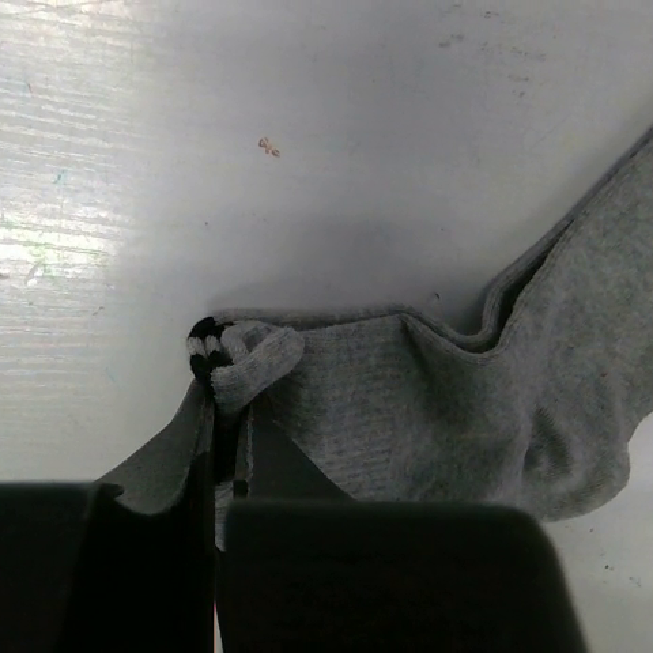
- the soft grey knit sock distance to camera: 17 cm
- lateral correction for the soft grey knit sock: Right 9 cm
